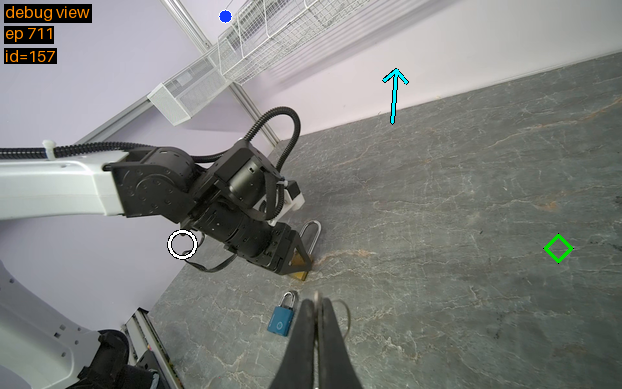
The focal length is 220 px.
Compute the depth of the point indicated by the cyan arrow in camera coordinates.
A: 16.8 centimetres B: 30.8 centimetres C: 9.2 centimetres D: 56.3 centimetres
D
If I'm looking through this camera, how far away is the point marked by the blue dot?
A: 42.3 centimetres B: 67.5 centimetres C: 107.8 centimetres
B
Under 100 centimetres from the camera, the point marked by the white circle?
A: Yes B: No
A
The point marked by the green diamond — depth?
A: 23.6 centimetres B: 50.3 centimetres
A
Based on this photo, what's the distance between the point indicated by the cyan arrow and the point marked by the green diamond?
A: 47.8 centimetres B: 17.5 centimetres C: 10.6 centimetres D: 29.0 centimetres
A
